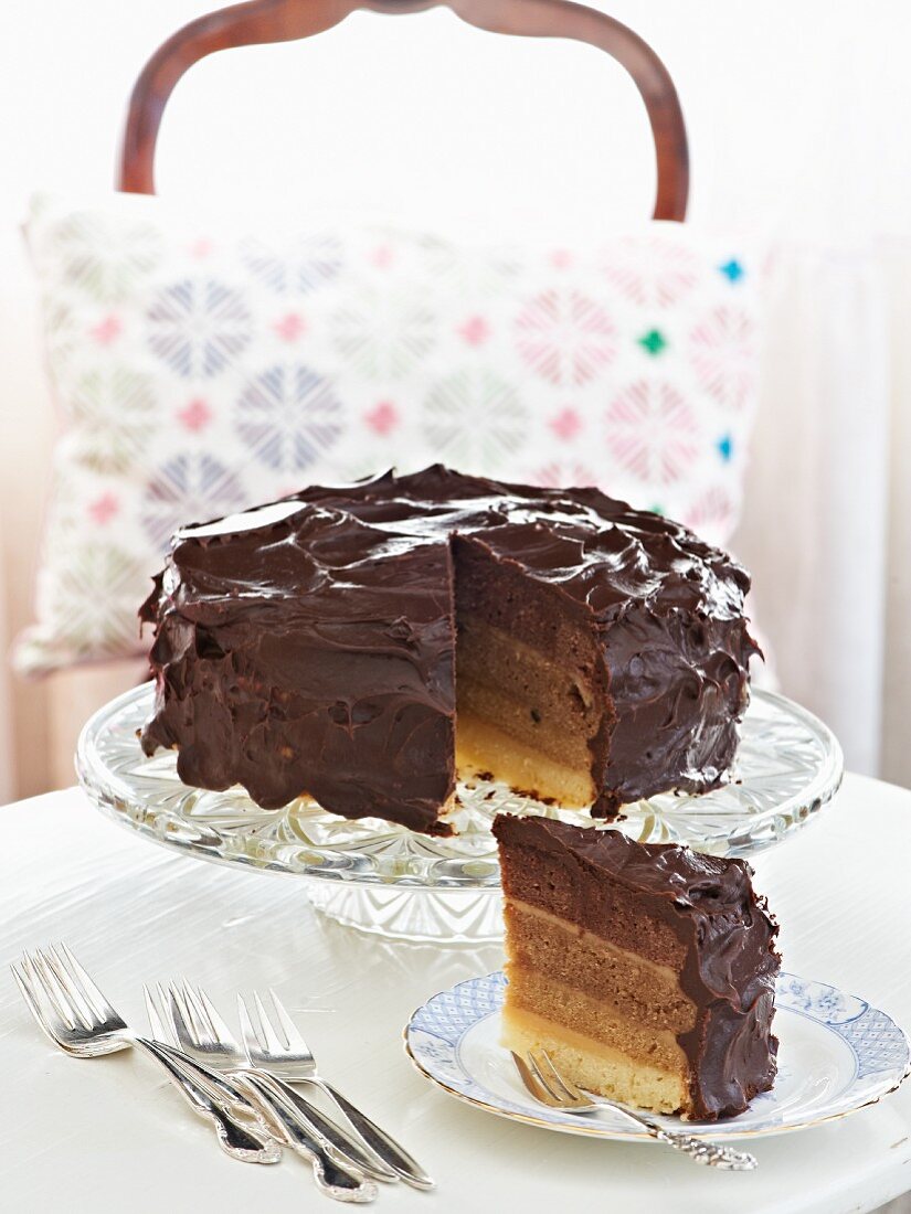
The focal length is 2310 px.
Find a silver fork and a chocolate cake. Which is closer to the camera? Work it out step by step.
Silver fork: pixel (110, 1034), depth: about 81.4 cm
Chocolate cake: pixel (447, 640), depth: about 92.4 cm
Depths: 81.4 < 92.4
Answer: silver fork
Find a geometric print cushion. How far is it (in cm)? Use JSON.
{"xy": [362, 376], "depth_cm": 128.6}
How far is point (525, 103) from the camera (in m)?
1.502
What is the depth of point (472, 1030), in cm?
78.8
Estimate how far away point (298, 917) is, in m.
0.928
